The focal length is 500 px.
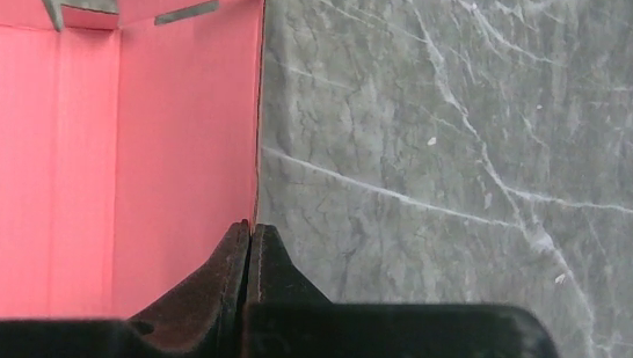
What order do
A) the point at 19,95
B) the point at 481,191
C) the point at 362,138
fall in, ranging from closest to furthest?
the point at 19,95 → the point at 362,138 → the point at 481,191

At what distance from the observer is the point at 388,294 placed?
28.5 cm

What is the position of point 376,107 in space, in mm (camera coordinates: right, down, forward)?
(30, -37, 259)

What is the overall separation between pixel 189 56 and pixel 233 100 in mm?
29

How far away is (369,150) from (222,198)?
12.0 cm

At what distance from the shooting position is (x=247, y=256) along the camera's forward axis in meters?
0.112

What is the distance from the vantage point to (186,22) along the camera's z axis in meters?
0.170

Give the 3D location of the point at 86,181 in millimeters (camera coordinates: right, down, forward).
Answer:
(-92, 1, 194)

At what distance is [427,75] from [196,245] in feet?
0.525

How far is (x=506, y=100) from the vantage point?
0.958 feet

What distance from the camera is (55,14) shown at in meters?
0.190

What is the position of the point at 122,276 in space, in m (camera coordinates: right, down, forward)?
(-0.078, 0.039, 0.195)

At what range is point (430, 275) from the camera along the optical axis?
0.964ft

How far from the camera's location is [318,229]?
25.9 centimetres

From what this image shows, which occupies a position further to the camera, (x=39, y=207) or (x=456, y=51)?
(x=456, y=51)

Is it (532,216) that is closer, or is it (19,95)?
(19,95)

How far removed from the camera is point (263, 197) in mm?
243

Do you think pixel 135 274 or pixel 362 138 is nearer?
pixel 135 274

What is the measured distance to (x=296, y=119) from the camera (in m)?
0.243

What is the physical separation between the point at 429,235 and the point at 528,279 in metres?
0.084

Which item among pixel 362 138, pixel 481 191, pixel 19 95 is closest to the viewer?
pixel 19 95

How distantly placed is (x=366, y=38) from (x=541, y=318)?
0.715 ft

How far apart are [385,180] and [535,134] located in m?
0.102
